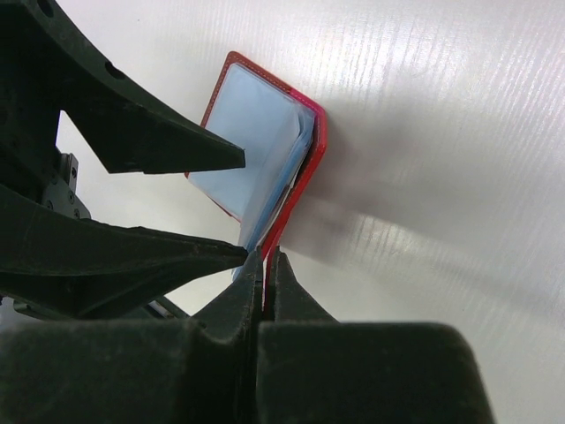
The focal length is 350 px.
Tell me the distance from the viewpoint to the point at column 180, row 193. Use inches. 12 inches.
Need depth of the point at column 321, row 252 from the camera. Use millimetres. Estimated at 226 millimetres.
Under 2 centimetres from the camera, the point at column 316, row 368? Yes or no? No
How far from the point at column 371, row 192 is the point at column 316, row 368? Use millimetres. They're about 176 millimetres apart.
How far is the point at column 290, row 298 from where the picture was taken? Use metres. The depth is 0.09 metres.
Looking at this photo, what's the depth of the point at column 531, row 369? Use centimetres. Close to 17 centimetres.
